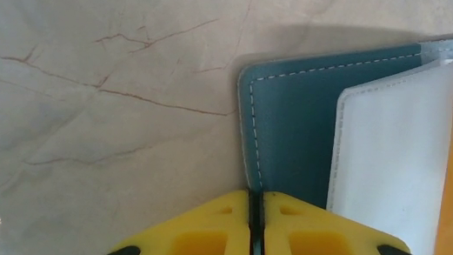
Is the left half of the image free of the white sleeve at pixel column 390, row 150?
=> yes
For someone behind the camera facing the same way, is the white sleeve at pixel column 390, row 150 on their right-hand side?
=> yes
